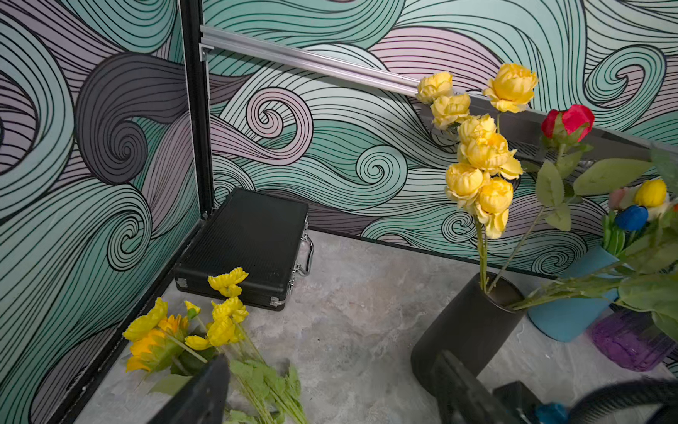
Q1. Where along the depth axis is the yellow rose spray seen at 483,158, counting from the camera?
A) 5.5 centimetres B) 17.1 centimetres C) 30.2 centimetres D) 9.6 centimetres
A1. C) 30.2 centimetres

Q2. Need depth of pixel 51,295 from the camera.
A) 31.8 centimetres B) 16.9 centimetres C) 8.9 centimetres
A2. A) 31.8 centimetres

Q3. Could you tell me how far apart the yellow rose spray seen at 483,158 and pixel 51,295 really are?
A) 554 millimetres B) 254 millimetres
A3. A) 554 millimetres

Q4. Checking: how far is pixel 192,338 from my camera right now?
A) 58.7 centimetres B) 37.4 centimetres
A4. B) 37.4 centimetres

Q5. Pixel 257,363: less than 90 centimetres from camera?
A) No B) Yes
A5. B) Yes

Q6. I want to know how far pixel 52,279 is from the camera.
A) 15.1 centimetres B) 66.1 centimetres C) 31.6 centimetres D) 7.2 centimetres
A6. C) 31.6 centimetres

